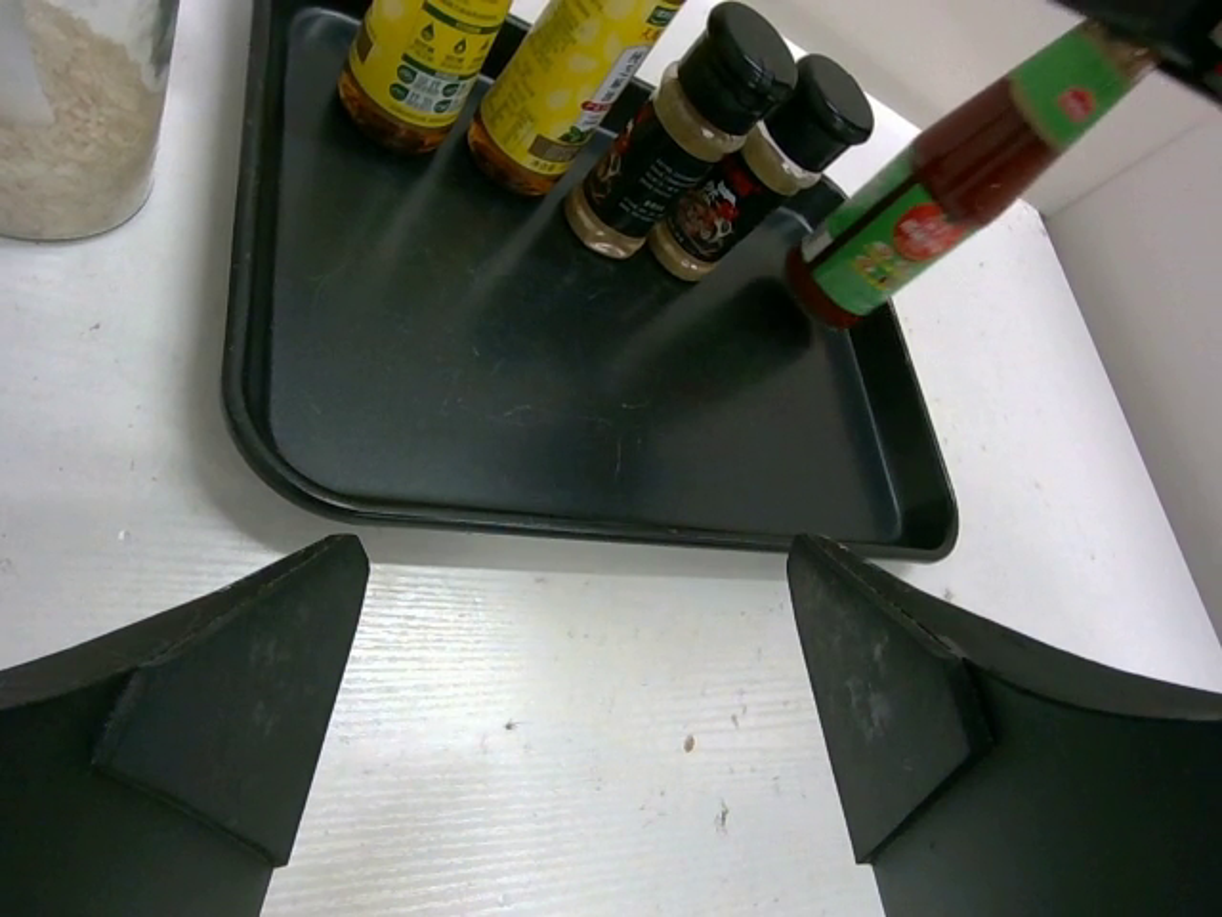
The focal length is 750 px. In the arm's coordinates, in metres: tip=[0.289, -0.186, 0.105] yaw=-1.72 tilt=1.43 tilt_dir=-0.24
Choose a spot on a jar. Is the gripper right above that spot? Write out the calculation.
Jar: pixel (83, 62)
Spot straight below the gripper: (399, 657)
Gap right in the picture ≈ -0.113 m
Gap up in the picture ≈ 0.098 m
Picture right, in the arm's axes = (cos(yaw), sin(yaw)) = (cos(-1.72), sin(-1.72)) = (-0.149, -0.989)
Picture up, in the arm's axes = (-sin(yaw), cos(yaw)) = (0.989, -0.149)
Move = gap right × picture right + gap up × picture up = -0.113 × (-0.149, -0.989) + 0.098 × (0.989, -0.149) = (0.114, 0.097) m
Goal = tip + move = (0.289, -0.186) + (0.114, 0.097) = (0.403, -0.089) m
Length of the move = √(0.114² + 0.097²) = 0.150 m
Lined up (within 0.02 m)? 0.150 ≥ 0.02, so no
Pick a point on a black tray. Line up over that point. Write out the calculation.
Black tray: pixel (440, 363)
Spot straight below the gripper: (399, 657)
Gap right in the picture ≈ -0.001 m
Gap up in the picture ≈ 0.103 m
Picture right, in the arm's axes = (cos(yaw), sin(yaw)) = (cos(-1.72), sin(-1.72)) = (-0.149, -0.989)
Picture up, in the arm's axes = (-sin(yaw), cos(yaw)) = (0.989, -0.149)
Move = gap right × picture right + gap up × picture up = -0.001 × (-0.149, -0.989) + 0.103 × (0.989, -0.149) = (0.102, -0.014) m
Goal = tip + move = (0.289, -0.186) + (0.102, -0.014) = (0.391, -0.200) m
Length of the move = √(0.102² + (-0.014)²) = 0.103 m
Lined up to begin with (within 0.02 m)? 0.103 ≥ 0.02, so no
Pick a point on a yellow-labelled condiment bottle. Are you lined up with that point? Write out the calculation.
Yellow-labelled condiment bottle: pixel (558, 86)
Spot straight below the gripper: (399, 657)
Gap right in the picture ≈ 0.008 m
Gap up in the picture ≈ 0.197 m
Picture right, in the arm's axes = (cos(yaw), sin(yaw)) = (cos(-1.72), sin(-1.72)) = (-0.149, -0.989)
Picture up, in the arm's axes = (-sin(yaw), cos(yaw)) = (0.989, -0.149)
Move = gap right × picture right + gap up × picture up = 0.008 × (-0.149, -0.989) + 0.197 × (0.989, -0.149) = (0.194, -0.037) m
Goal = tip + move = (0.289, -0.186) + (0.194, -0.037) = (0.483, -0.223) m
Length of the move = √(0.194² + (-0.037)²) = 0.197 m
Lined up (within 0.02 m)? 0.197 ≥ 0.02, so no
